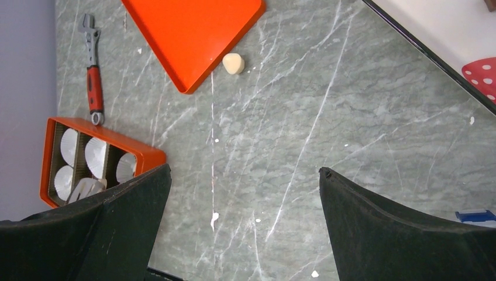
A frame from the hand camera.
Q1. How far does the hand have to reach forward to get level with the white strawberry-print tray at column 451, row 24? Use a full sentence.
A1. The approach-axis offset between the TCP and the white strawberry-print tray at column 451, row 24 is 18.6 centimetres.

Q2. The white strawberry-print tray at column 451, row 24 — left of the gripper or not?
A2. no

